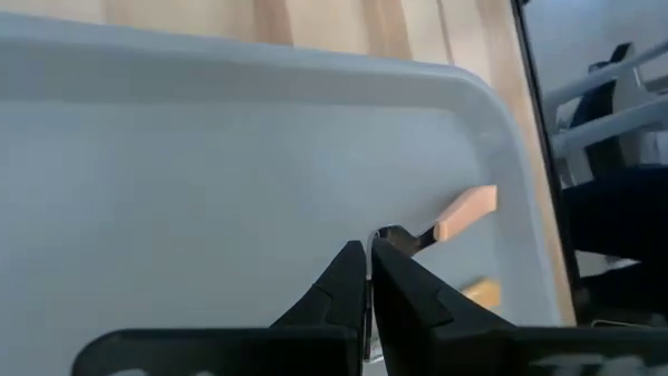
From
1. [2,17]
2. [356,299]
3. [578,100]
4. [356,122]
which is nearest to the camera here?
[356,299]

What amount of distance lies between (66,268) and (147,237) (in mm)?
29

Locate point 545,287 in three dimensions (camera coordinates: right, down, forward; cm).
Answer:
(15.1, 7.1, 25.5)

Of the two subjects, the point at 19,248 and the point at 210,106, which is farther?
the point at 210,106

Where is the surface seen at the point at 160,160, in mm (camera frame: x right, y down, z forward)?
(-76, -12, 156)

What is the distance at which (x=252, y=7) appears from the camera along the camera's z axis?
19.3 cm

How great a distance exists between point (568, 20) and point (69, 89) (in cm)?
166.0

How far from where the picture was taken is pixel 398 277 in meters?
0.08

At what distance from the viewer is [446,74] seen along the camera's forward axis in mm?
235

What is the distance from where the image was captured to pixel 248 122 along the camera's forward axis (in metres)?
0.18

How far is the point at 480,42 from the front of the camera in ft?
0.97

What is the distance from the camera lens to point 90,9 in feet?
0.50

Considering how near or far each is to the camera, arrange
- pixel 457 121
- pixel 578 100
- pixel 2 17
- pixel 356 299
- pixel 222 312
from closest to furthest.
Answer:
pixel 356 299 < pixel 2 17 < pixel 222 312 < pixel 457 121 < pixel 578 100

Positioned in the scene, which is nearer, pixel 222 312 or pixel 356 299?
pixel 356 299

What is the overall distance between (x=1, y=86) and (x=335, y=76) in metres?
0.14

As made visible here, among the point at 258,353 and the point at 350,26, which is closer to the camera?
the point at 258,353

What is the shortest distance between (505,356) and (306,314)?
35mm

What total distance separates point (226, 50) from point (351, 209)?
4.05 inches

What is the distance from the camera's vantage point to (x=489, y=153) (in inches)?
10.65

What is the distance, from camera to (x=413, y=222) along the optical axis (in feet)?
0.74

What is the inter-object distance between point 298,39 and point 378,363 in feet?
0.61

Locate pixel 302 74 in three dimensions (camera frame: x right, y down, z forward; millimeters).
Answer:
(-16, -58, 185)

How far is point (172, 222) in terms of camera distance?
0.15 metres
